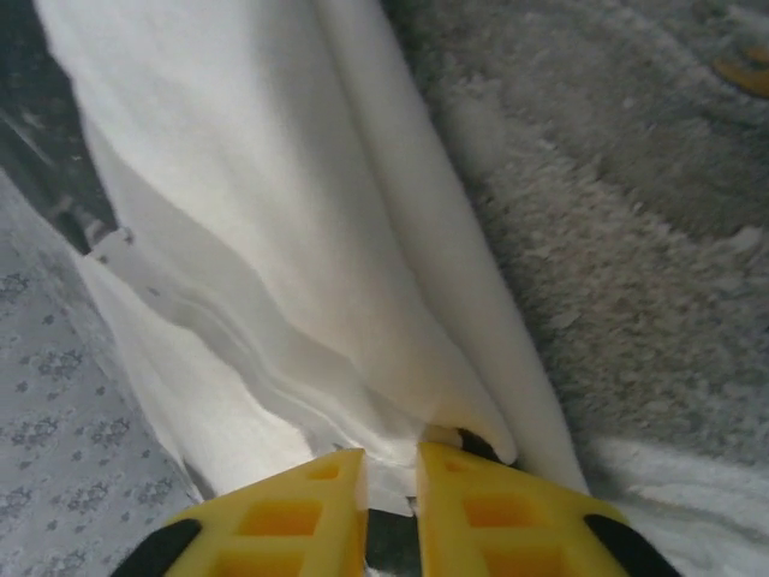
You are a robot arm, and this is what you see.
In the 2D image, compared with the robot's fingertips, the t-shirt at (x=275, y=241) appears higher.
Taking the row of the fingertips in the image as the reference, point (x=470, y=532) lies below it.
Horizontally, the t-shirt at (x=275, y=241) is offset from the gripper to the left.
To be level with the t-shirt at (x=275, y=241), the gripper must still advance 0.009 m.
